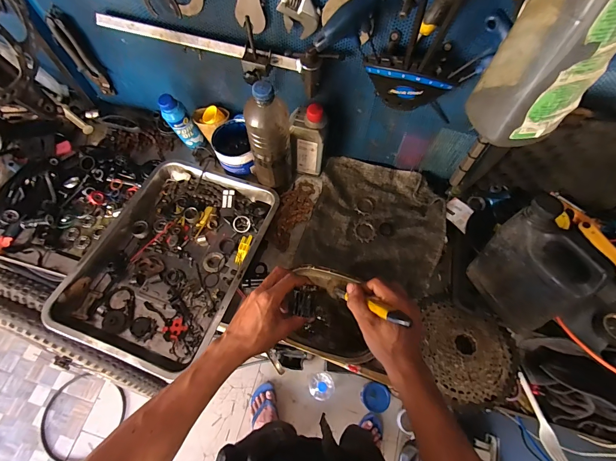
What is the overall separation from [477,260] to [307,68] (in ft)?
1.400

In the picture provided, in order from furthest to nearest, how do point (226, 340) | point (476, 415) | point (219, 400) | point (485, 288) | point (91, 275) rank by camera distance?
point (219, 400) > point (476, 415) > point (91, 275) > point (485, 288) > point (226, 340)

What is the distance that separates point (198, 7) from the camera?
505 millimetres

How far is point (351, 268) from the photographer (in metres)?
0.628

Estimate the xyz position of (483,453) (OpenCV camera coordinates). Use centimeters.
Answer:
(53.3, 67.8, 95.9)

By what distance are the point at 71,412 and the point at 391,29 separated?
5.571ft

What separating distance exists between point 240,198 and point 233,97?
8.23 inches

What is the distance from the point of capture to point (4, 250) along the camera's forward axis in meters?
0.648

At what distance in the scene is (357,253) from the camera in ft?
2.120

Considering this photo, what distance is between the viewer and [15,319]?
76.9 centimetres

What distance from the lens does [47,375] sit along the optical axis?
1.315 meters

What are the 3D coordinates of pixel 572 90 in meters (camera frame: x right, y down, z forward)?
(0.168, -0.089, 0.201)

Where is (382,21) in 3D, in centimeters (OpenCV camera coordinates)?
(10.6, -29.9, 45.0)

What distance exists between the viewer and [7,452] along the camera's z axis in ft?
3.943

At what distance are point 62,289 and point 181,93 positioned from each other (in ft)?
1.481

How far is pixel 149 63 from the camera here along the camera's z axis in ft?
2.107

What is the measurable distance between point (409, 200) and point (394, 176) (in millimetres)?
64

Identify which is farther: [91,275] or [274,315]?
[91,275]

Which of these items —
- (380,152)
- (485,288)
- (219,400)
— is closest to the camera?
(485,288)

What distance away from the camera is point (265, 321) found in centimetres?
43.4

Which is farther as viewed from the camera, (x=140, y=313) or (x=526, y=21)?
(x=140, y=313)

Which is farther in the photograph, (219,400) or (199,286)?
(219,400)

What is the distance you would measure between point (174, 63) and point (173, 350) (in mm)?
536
